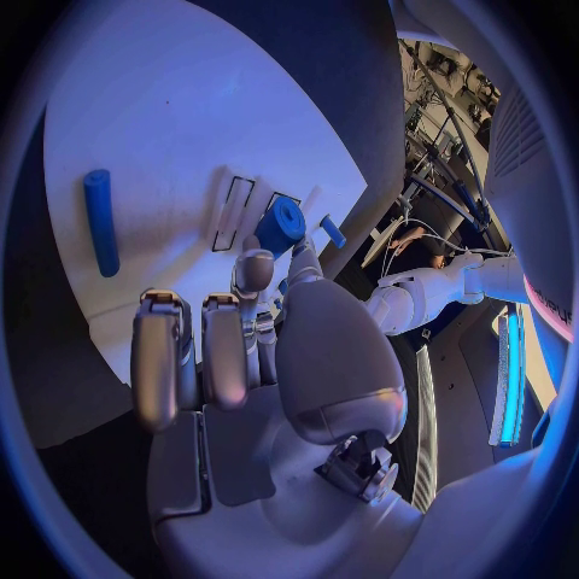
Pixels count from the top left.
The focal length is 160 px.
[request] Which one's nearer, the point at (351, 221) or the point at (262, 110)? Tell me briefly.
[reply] The point at (262, 110), by the look of it.
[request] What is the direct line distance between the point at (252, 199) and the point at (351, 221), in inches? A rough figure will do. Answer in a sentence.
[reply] They're about 13 inches apart.
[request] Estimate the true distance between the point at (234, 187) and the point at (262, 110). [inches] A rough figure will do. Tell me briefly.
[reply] Looks like 2 inches.
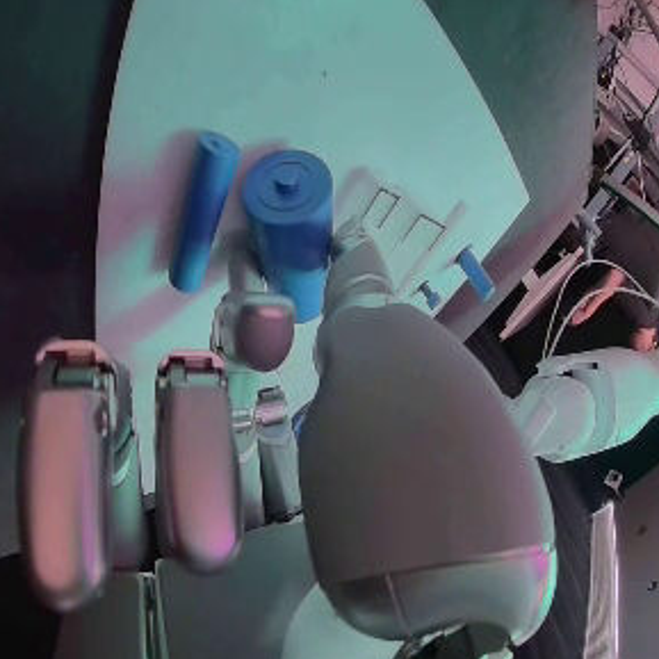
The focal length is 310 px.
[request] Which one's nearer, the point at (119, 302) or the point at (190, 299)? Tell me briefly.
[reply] The point at (119, 302), by the look of it.
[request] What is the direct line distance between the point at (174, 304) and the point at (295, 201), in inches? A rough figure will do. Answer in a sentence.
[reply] They're about 3 inches apart.
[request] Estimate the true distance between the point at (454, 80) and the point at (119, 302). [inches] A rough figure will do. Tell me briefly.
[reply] Looks like 7 inches.
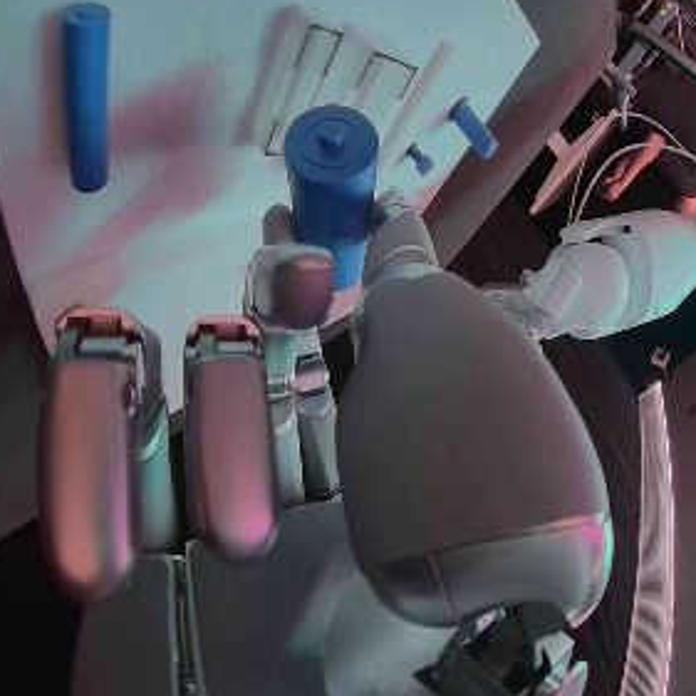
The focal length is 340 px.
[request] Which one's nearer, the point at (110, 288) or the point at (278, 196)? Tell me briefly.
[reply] The point at (110, 288), by the look of it.
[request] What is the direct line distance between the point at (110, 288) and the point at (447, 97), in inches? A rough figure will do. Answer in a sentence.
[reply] They're about 10 inches apart.
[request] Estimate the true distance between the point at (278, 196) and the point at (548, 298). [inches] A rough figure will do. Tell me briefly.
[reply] Looks like 12 inches.
